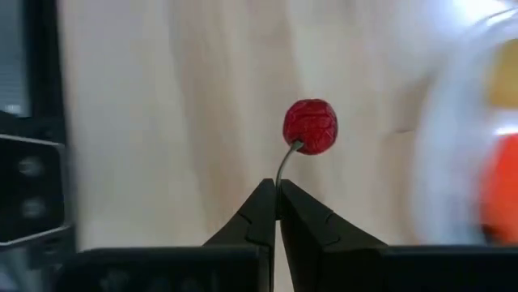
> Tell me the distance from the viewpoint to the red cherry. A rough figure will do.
approximately 12cm
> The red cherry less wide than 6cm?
yep
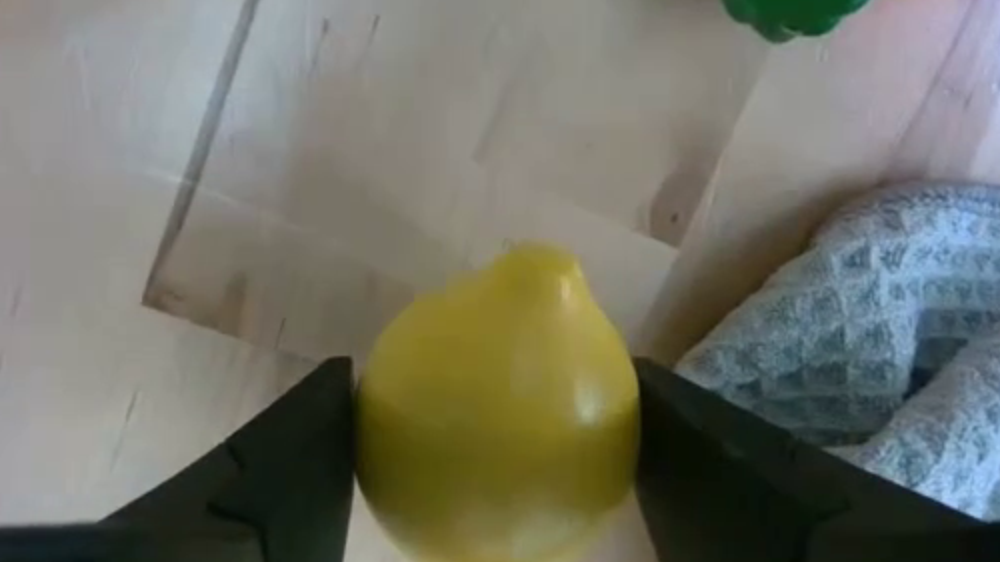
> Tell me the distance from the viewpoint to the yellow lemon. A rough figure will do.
approximately 9cm
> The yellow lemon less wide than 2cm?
nope
